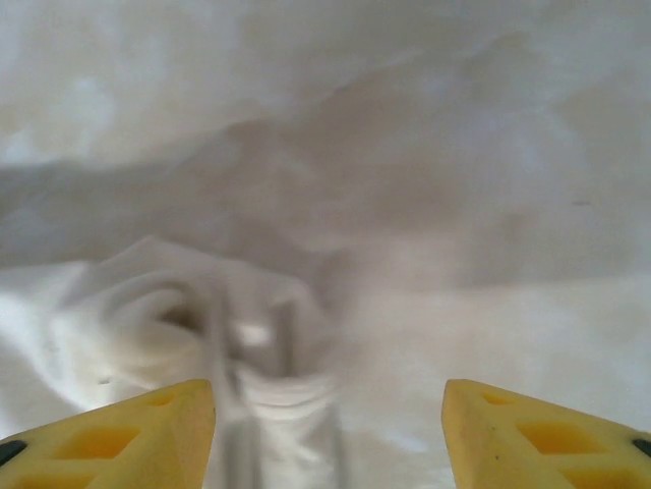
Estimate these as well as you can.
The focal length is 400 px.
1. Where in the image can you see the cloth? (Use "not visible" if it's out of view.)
x=328, y=392
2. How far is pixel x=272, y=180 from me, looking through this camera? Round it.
5 inches.
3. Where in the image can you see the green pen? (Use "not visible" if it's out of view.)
not visible
